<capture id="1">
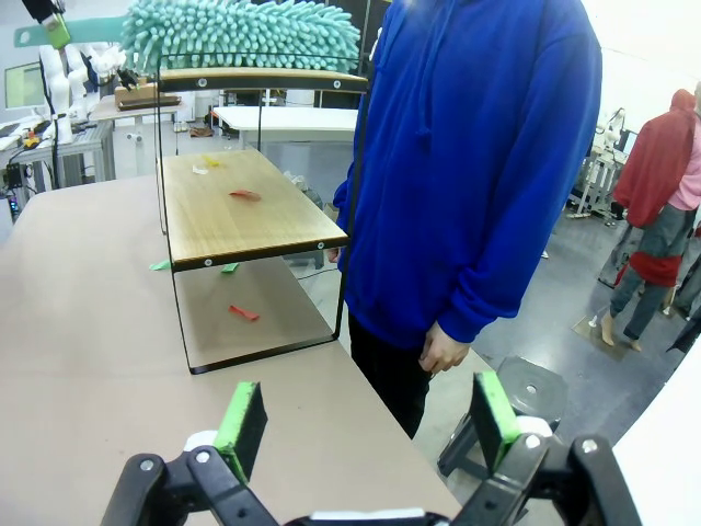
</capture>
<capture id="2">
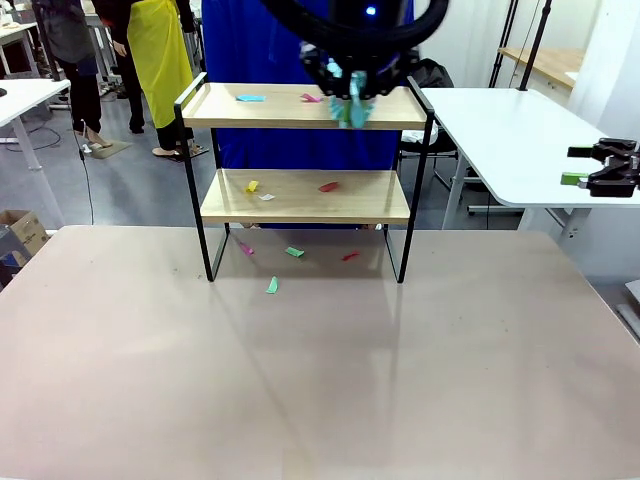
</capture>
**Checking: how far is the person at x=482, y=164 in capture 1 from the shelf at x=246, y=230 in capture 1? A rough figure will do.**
29 cm.

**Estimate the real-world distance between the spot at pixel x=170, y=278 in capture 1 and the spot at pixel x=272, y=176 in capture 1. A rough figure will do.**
24 cm.

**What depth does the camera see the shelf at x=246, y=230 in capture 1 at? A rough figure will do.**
44 cm.

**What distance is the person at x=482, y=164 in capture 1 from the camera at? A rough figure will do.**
45 cm.

